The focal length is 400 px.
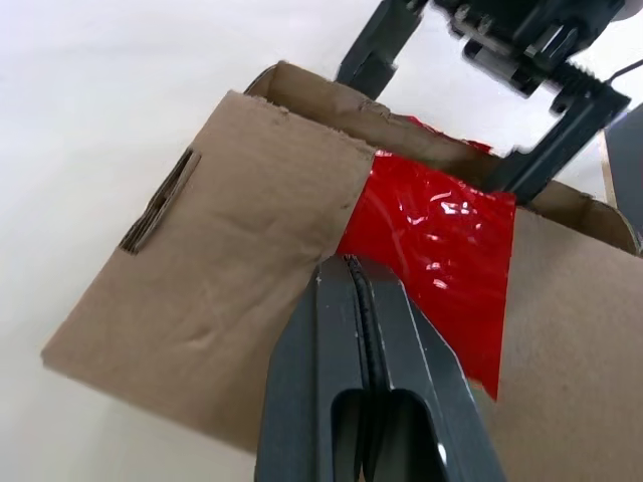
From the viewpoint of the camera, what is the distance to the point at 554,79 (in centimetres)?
12.7

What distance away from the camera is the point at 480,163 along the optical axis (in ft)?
0.461

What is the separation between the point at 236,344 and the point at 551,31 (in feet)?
0.422

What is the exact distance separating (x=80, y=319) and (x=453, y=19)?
0.455 feet

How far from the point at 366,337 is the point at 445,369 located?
0.043 feet

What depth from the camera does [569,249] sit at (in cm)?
11.5

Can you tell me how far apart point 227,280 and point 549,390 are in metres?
0.084

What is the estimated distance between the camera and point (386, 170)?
0.114 m

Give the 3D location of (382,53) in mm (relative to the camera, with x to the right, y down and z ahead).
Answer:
(23, -73, 150)

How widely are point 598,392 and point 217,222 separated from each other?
0.349ft

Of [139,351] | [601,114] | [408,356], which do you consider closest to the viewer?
[408,356]

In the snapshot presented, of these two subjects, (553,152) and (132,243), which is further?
(553,152)

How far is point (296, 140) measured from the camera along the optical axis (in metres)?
0.114

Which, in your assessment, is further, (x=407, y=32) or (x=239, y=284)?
(x=407, y=32)

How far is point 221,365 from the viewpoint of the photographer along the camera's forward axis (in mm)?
86

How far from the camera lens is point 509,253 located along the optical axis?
108 millimetres

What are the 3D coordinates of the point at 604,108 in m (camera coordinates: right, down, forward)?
(0.090, -0.043, 0.123)

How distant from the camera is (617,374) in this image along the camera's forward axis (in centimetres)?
10.2

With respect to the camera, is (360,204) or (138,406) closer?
(138,406)

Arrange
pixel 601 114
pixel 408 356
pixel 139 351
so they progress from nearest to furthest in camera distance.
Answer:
pixel 408 356
pixel 139 351
pixel 601 114

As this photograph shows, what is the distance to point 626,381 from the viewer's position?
0.102 meters

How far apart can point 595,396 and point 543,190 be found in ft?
0.255

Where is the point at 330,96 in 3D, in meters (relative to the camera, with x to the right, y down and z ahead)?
(0.003, -0.052, 0.140)
